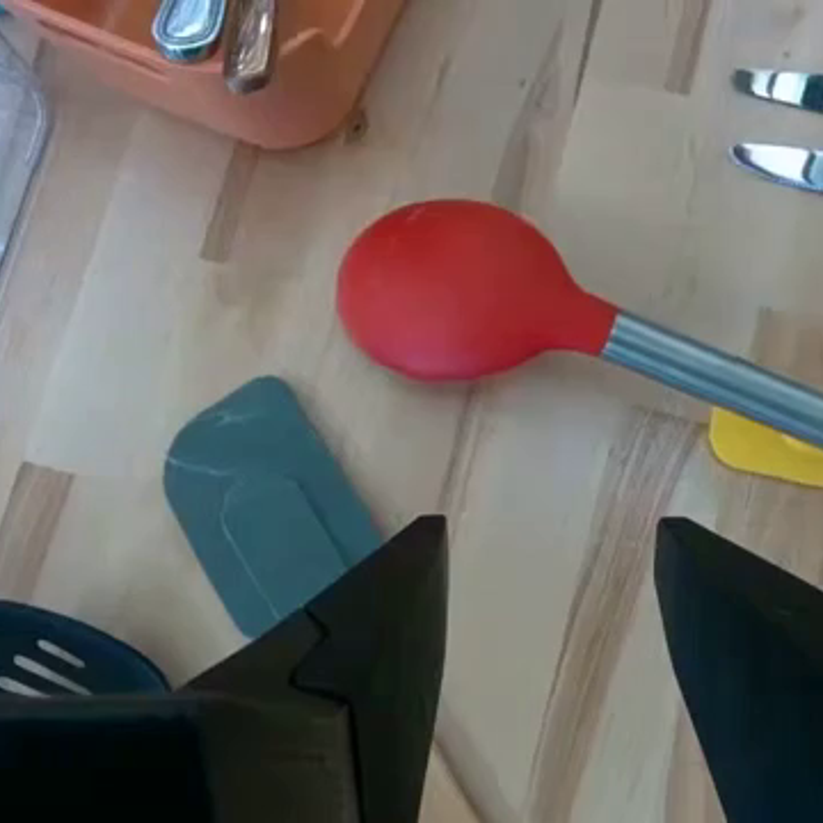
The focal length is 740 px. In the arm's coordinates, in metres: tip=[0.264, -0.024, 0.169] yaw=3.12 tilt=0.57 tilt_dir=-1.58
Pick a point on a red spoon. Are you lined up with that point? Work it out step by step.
Red spoon: pixel (462, 300)
Spot straight below the gripper: (520, 570)
Offset right in the image ≈ -0.019 m
Offset up in the image ≈ 0.088 m
Image right, in the arm's axes = (cos(yaw), sin(yaw)) = (cos(3.12), sin(3.12)) = (-1.000, 0.022)
Image up, in the arm's axes = (-sin(yaw), cos(yaw)) = (-0.022, -1.000)
Move = offset right · image right + offset up · image up = -0.019 · (-1.000, 0.022) + 0.088 · (-0.022, -1.000) = (0.017, -0.088) m
Target = tip + move = (0.264, -0.024) + (0.017, -0.088) = (0.281, -0.112) m
Distance to move = √(0.017² + (-0.088)²) = 0.090 m
Lined up (within 0.02 m)? 0.090 ≥ 0.02, so no
